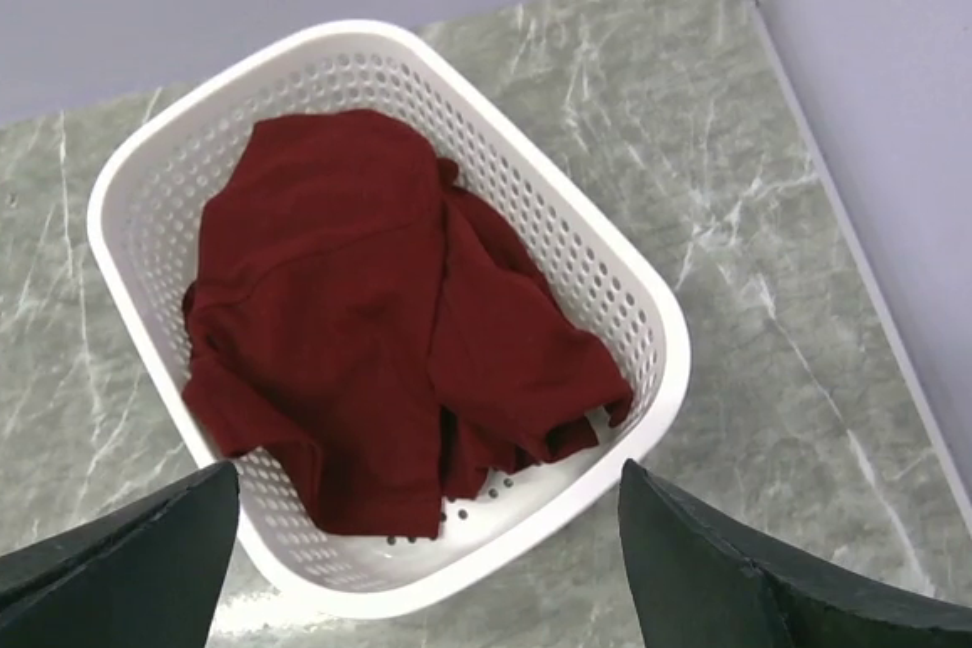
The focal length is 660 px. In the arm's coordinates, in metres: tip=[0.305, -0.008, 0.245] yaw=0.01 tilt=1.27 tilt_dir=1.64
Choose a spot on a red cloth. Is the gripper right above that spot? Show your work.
Red cloth: at (385, 343)
Going straight down, the gripper lands at: (516, 595)
Offset right in the picture ≈ -0.068 m
Offset up in the picture ≈ 0.137 m
Picture right, in the arm's axes = (cos(yaw), sin(yaw)) = (cos(0.01), sin(0.01)) = (1.000, 0.010)
Picture up, in the arm's axes = (-sin(yaw), cos(yaw)) = (-0.010, 1.000)
Move = offset right · picture right + offset up · picture up = -0.068 · (1.000, 0.010) + 0.137 · (-0.010, 1.000) = (-0.069, 0.136) m
Goal = tip + move = (0.305, -0.008) + (-0.069, 0.136) = (0.236, 0.128) m
Distance to move = √((-0.069)² + 0.136²) = 0.153 m
Lined up (within 0.02 m)? 0.153 ≥ 0.02, so no
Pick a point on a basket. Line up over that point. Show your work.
Basket: at (156, 183)
Going straight down, the gripper lands at: (516, 595)
Offset right in the picture ≈ -0.223 m
Offset up in the picture ≈ 0.257 m
Picture right, in the arm's axes = (cos(yaw), sin(yaw)) = (cos(0.01), sin(0.01)) = (1.000, 0.010)
Picture up, in the arm's axes = (-sin(yaw), cos(yaw)) = (-0.010, 1.000)
Move = offset right · picture right + offset up · picture up = -0.223 · (1.000, 0.010) + 0.257 · (-0.010, 1.000) = (-0.226, 0.255) m
Goal = tip + move = (0.305, -0.008) + (-0.226, 0.255) = (0.079, 0.247) m
Distance to move = √((-0.226)² + 0.255²) = 0.341 m
Lined up to begin with (within 0.02 m)? 0.341 ≥ 0.02, so no
